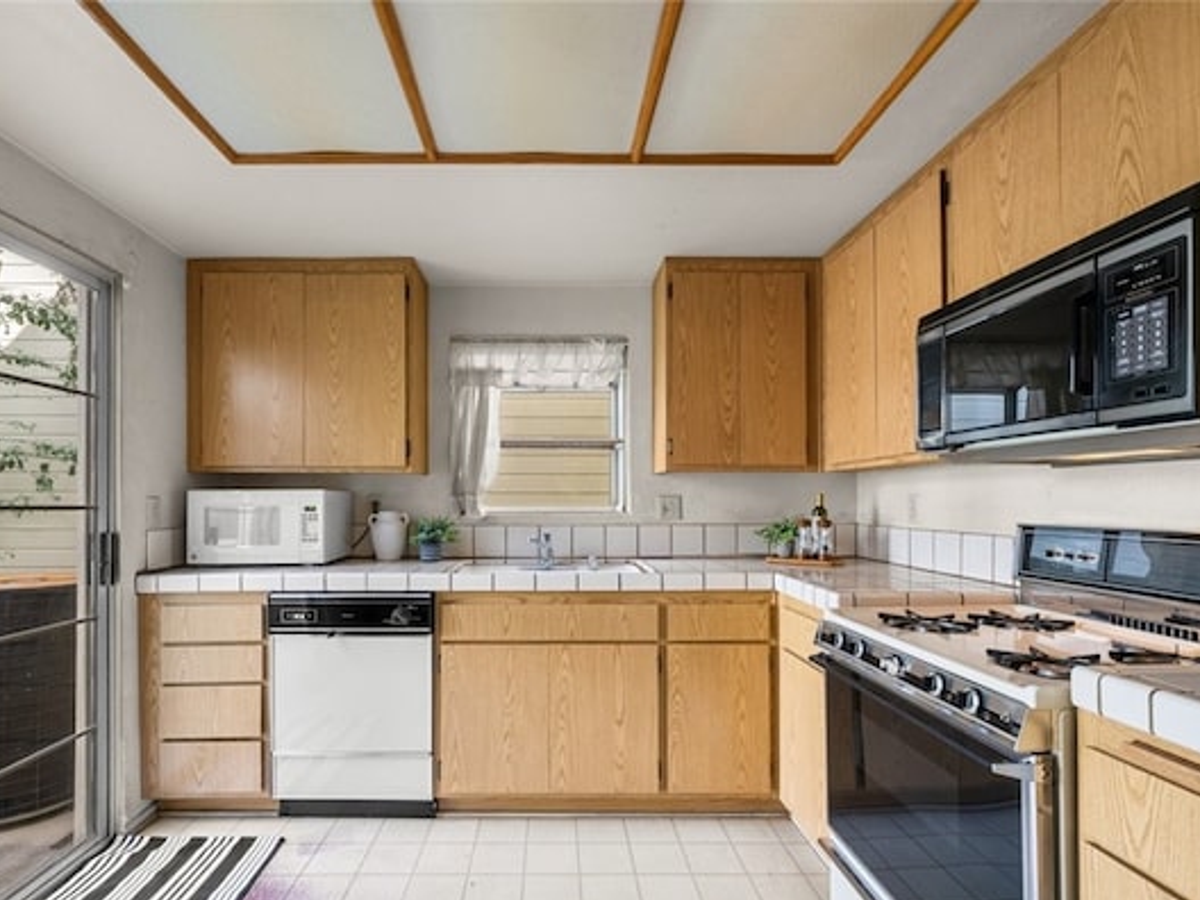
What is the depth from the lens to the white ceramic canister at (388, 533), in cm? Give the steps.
Opposite edges: (388, 510), (388, 562)
Actual span across the view ≈ 23.1 cm
Span in pixels = 562 − 510 = 52 px
Focal length ≈ 700 px
Distance = focal length × actual span / span in pixels = 700 × 23.1 / 52 = 311.0 cm
